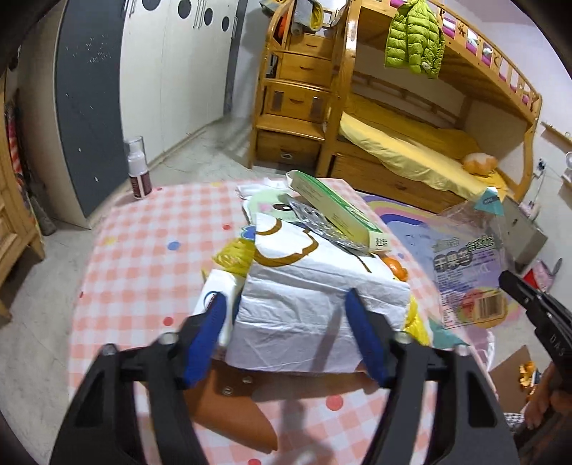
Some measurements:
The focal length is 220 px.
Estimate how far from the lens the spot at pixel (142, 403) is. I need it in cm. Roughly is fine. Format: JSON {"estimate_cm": 11}
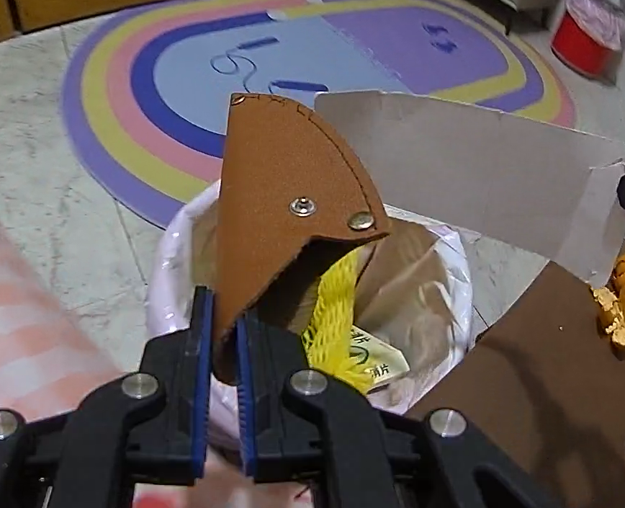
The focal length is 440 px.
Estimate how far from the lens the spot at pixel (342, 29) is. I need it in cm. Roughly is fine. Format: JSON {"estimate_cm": 113}
